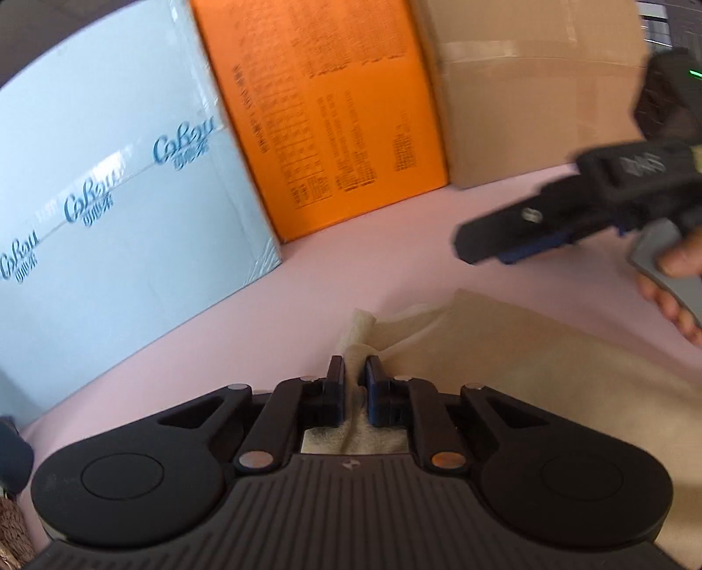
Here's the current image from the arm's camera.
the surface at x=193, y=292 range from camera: 0.271m.
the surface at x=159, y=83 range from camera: 0.185m.
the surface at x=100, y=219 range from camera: 0.200m.
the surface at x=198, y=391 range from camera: 0.201m.
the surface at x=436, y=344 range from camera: 0.168m.
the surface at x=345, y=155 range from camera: 0.319m.
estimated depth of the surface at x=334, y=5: 0.230m.
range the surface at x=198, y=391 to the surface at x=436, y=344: 0.160m.
